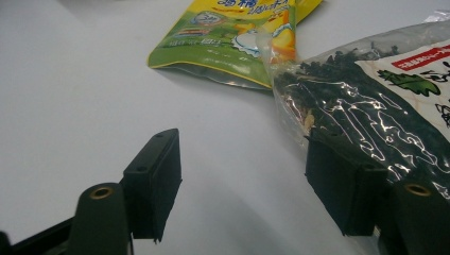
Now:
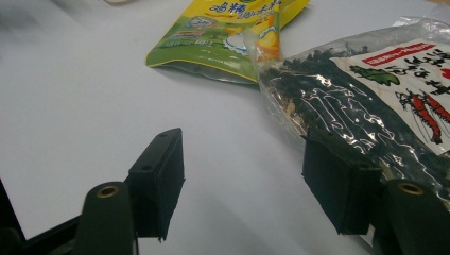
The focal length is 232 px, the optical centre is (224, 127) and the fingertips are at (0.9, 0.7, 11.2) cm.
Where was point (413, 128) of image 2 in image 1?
out of view
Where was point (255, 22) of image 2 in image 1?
[268, 18]
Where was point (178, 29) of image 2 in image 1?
[183, 25]
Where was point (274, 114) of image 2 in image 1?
[289, 125]
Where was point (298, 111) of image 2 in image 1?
[318, 124]
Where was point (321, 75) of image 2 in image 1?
[345, 83]
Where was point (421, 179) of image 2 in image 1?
out of view
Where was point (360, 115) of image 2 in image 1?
[393, 133]
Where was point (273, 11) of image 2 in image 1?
[288, 5]
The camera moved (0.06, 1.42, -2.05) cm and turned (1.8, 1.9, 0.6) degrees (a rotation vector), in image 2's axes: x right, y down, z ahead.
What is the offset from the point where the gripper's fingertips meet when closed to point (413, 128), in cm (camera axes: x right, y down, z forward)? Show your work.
Same point in image 1: out of view, so can't triangulate
Depth by eye ≈ 14.4 cm
Right of the camera ≈ 11.9 cm
Down from the camera ≈ 0.0 cm
From the fingertips = (right, down, depth) - fingertips = (11.9, 0.0, 14.4) - (0.9, 0.7, 11.2) = (11.0, -0.7, 3.2) cm
If I closed now, would that point be between the fingertips? no
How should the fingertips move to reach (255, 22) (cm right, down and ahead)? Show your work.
Same point in image 1: (268, 18)
Lens distortion: small
With the camera's turn undone = (268, 18) rotated by (-1.8, -1.9, -0.6) degrees = (258, 27)
Parallax in y = 27 - 22 = 5 px, too small to triangulate
Depth by eye ≈ 24.9 cm
Right of the camera = (x - centre x) × depth / focal length = (255 - 224) × 24.9 / 232 = 3.3 cm
Down from the camera = (y - centre y) × depth / focal length = (22 - 127) × 24.9 / 232 = -11.3 cm
From the fingertips = (right, down, depth) - fingertips = (3.3, -11.3, 24.9) - (0.9, 0.7, 11.2) = (2.4, -12.0, 13.7) cm
If I closed now, would that point be between the fingertips? no
